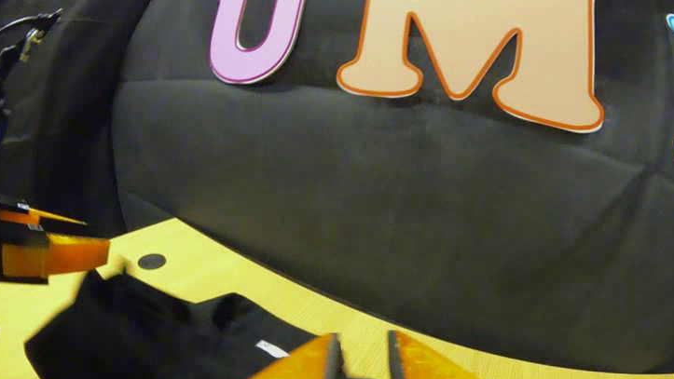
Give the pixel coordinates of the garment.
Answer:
[143,340]

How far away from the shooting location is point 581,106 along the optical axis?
287mm

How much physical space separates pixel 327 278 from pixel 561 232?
379mm

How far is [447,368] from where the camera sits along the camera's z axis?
0.09 m

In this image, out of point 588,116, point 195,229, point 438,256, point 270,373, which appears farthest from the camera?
point 195,229

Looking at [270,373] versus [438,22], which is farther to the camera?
[438,22]

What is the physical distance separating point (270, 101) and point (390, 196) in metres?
0.26

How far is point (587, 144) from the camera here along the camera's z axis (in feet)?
0.96

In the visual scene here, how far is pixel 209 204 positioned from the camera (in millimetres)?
596

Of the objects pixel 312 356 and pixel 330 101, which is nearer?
pixel 312 356

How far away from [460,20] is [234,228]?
0.56 m

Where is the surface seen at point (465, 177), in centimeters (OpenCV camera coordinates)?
(16.8, -2.2, 38.0)

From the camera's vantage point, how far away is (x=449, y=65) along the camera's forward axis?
1.174 ft

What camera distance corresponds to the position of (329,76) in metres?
0.43

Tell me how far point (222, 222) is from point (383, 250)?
1.104 ft

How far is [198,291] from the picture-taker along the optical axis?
42.2 cm

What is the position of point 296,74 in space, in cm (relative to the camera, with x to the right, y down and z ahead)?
(-6.4, -20.7, 45.1)

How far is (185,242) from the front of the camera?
0.56 m
